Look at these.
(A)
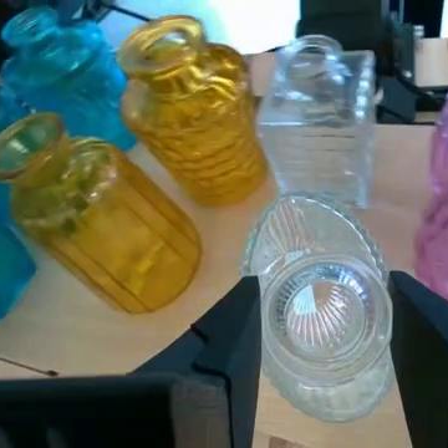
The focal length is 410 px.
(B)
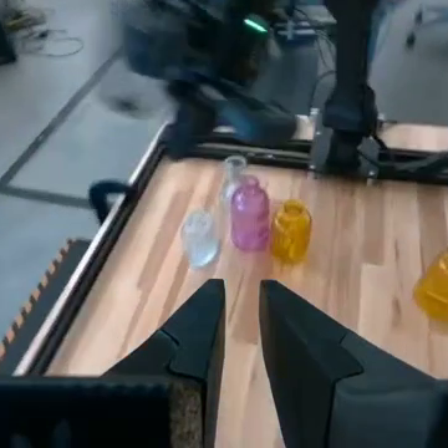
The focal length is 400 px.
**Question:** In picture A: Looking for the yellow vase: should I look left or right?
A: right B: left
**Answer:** B

